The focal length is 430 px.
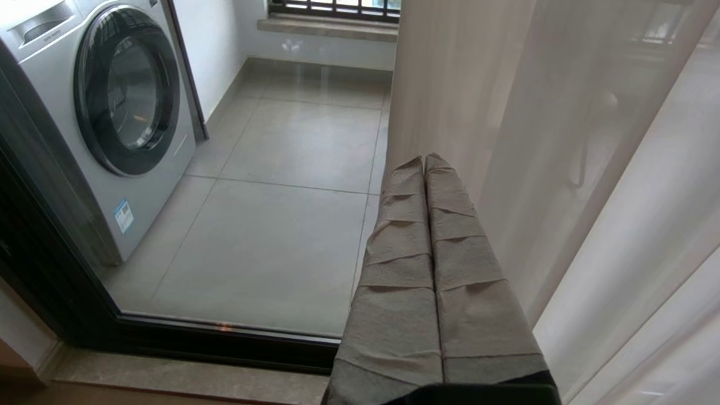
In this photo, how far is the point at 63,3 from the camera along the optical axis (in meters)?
1.026

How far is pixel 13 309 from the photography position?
104.4 cm

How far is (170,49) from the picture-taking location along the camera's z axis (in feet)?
4.637

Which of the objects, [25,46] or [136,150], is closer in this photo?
[25,46]

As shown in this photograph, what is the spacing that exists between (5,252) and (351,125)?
1.256 metres

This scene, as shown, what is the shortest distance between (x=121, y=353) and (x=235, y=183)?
0.680 meters

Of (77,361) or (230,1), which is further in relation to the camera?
(230,1)

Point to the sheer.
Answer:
[625,148]

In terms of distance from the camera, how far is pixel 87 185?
115.9cm

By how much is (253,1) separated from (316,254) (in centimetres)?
122.6

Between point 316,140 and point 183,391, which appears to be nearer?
point 183,391

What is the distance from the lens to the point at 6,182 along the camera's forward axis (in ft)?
2.845

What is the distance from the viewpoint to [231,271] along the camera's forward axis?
1.411m

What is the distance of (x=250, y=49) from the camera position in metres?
2.100

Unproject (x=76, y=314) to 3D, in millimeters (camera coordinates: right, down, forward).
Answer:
(-721, 287, 1160)

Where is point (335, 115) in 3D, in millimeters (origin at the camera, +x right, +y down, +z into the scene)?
(-107, -385, 1949)

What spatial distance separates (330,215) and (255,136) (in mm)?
525

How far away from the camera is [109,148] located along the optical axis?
1192 mm
